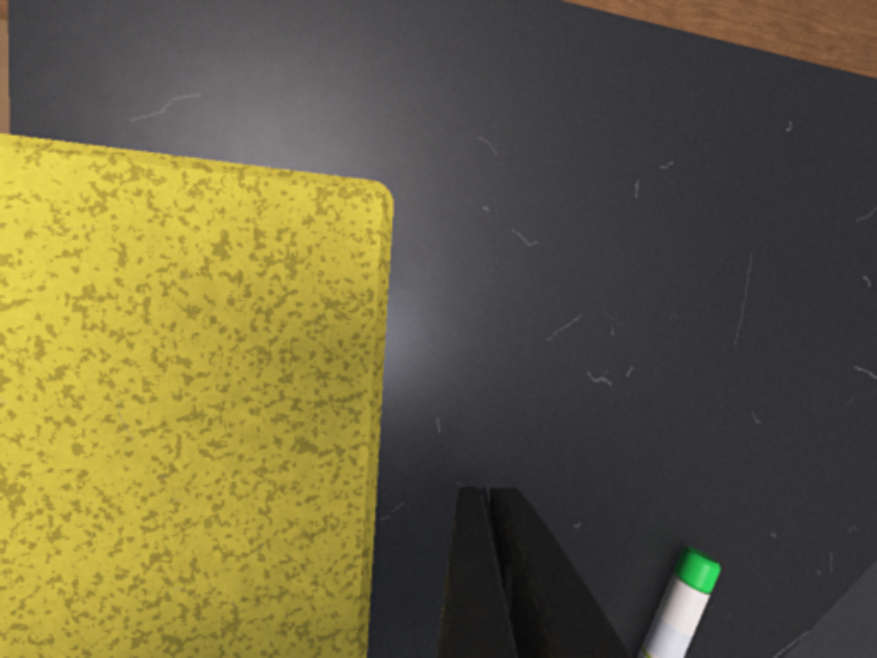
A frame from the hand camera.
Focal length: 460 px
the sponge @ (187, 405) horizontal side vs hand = left
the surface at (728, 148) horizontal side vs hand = right
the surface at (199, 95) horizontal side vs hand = left
